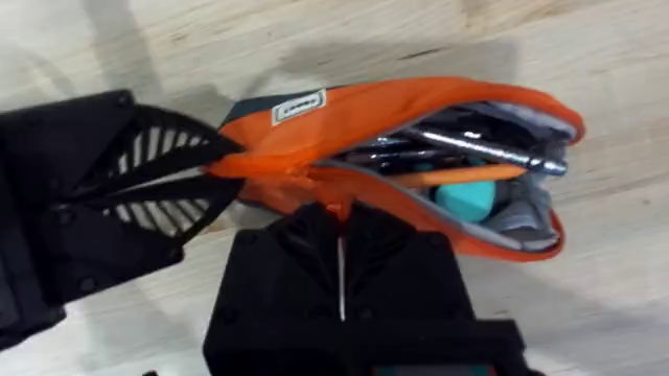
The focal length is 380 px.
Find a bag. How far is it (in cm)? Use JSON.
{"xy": [300, 132], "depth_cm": 20.8}
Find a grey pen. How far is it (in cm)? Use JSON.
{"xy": [505, 155], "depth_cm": 23.4}
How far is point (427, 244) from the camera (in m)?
0.14
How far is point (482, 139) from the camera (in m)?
0.24
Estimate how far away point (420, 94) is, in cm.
19.0
